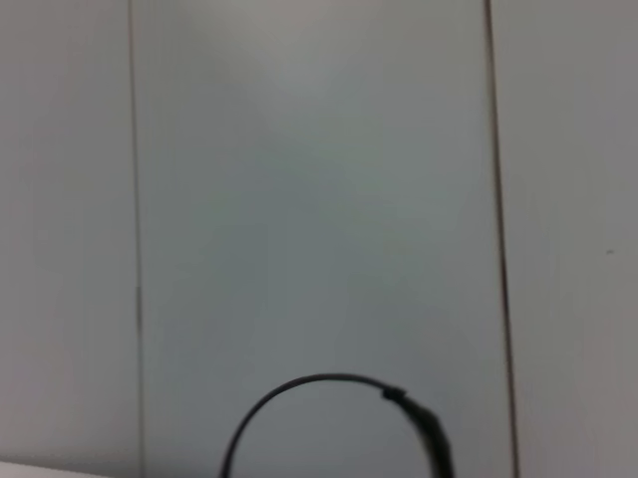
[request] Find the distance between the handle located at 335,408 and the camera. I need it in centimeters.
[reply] 54.8 cm.
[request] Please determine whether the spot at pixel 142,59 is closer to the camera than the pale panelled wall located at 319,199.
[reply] Nope.
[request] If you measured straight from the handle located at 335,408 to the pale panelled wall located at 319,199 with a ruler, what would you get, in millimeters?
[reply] 191 mm.
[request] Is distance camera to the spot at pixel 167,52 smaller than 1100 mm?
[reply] Yep.
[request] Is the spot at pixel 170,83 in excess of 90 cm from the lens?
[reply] Nope.
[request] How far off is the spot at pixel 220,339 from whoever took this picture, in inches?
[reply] 23.8 in.
